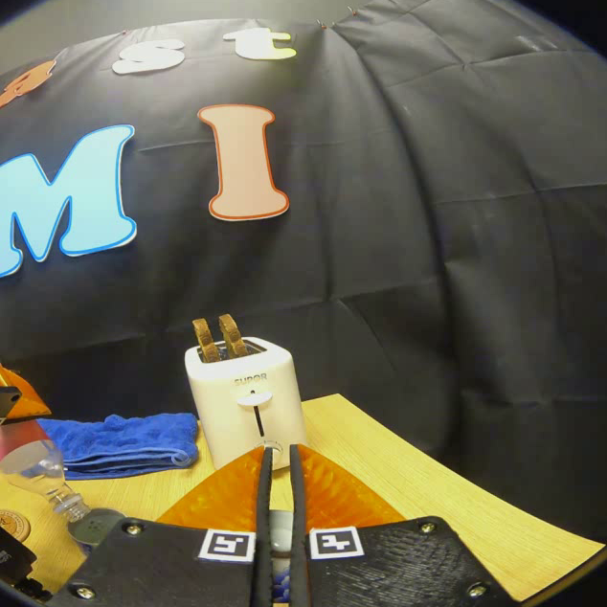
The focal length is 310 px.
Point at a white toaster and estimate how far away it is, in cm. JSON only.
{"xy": [243, 387], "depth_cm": 31.5}
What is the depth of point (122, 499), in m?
0.272
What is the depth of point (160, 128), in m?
0.487
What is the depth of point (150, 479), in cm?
32.5
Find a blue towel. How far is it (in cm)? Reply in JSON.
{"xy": [120, 446], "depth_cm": 36.7}
